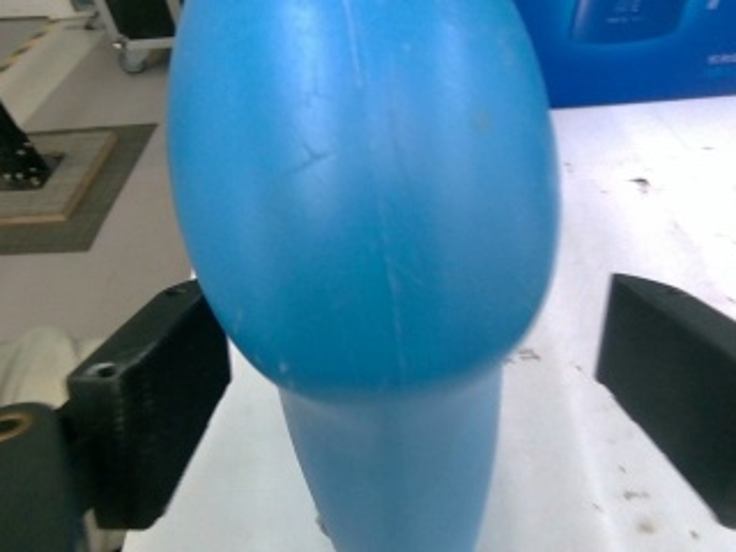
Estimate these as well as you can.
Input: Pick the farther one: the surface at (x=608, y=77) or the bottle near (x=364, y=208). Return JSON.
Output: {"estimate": "surface at (x=608, y=77)"}
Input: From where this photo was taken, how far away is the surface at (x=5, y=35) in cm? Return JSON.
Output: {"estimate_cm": 225.9}
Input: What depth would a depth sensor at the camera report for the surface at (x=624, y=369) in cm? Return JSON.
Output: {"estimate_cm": 9.3}
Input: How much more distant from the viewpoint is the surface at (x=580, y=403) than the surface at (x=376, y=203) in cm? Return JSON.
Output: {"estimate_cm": 13.5}
